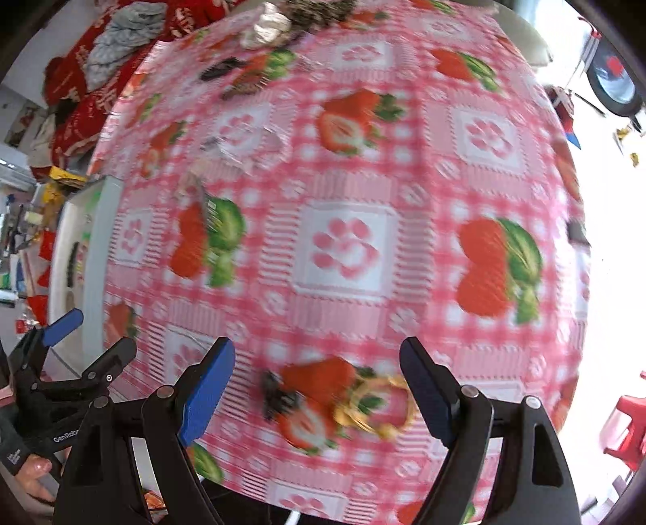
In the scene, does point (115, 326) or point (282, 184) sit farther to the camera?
point (115, 326)

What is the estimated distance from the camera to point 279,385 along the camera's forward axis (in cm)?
17.3

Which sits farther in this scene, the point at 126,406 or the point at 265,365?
the point at 265,365

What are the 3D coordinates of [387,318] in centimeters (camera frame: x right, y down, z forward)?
(4.9, 3.0, 16.6)

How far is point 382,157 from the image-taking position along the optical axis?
180mm

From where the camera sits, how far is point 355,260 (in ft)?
0.576

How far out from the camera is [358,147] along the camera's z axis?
0.186 meters

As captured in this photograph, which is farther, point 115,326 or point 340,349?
point 115,326

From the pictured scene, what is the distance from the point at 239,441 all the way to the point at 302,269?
164mm

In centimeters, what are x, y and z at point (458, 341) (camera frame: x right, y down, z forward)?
(10.1, 4.7, 15.2)

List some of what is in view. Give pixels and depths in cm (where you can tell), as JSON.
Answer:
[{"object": "gold bracelet", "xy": [380, 408]}, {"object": "white tray", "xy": [97, 226]}, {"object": "tablecloth", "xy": [347, 242], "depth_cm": 17.8}]

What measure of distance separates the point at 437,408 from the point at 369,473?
143 millimetres

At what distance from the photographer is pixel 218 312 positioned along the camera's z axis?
197 millimetres

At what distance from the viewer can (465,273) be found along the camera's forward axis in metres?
0.156

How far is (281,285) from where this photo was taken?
0.612ft

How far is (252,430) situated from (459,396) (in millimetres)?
177

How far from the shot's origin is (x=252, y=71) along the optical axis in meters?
0.213

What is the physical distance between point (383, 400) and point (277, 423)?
0.283 ft
